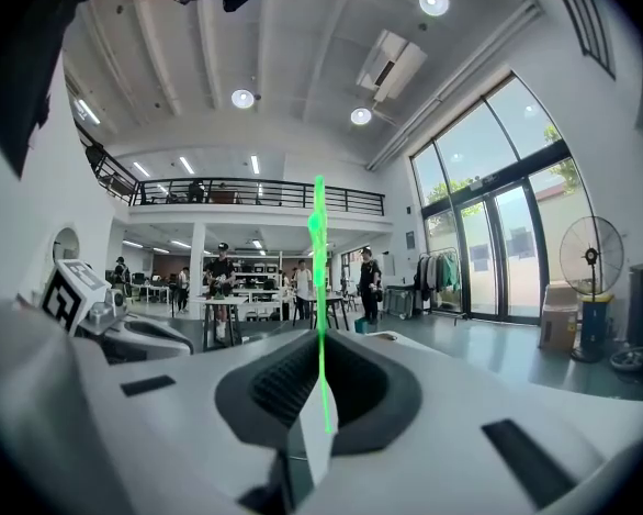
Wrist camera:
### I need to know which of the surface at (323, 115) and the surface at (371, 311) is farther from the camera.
the surface at (323, 115)

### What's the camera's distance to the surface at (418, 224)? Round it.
406 cm

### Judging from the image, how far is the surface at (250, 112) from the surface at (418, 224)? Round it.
639 cm

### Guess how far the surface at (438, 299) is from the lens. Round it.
389 cm

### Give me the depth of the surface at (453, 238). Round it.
330 cm

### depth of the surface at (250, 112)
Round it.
415 cm

